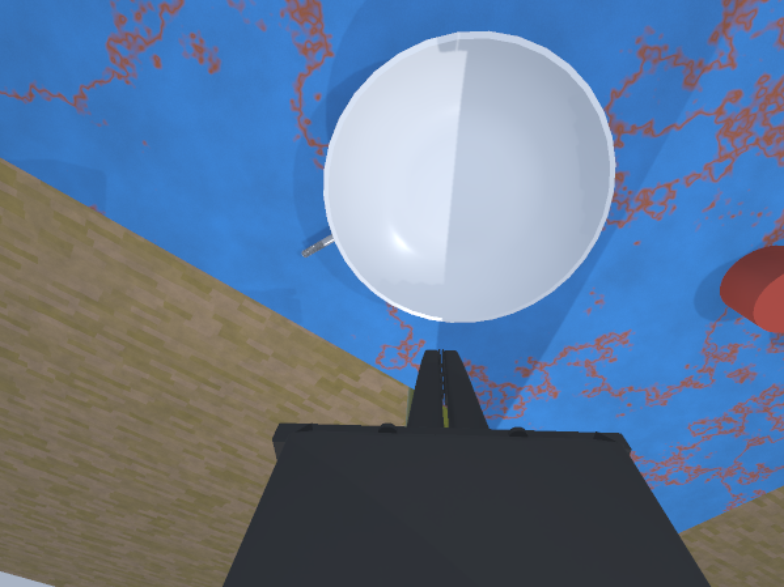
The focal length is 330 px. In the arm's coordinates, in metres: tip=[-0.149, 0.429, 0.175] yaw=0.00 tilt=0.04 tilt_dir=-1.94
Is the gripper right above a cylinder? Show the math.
Cylinder: at (780, 288)
Where the gripper would land: (435, 243)
Gap right in the image ≈ 0.240 m
Gap up in the image ≈ -0.013 m
Image right, in the arm's axes = (cos(yaw), sin(yaw)) = (cos(0.00), sin(0.00)) = (1.000, 0.000)
Image up, in the arm's axes = (-sin(yaw), cos(yaw)) = (0.000, 1.000)
Move = gap right × image right + gap up × image up = 0.240 × (1.000, 0.000) + (-0.013) × (0.000, 1.000) = (0.240, -0.013) m
New position = tip + move = (-0.149, 0.429) + (0.240, -0.013) = (0.091, 0.416) m
Length of the move = √(0.240² + (-0.013)²) = 0.240 m
Lined up (within 0.02 m)? 0.240 ≥ 0.02, so no
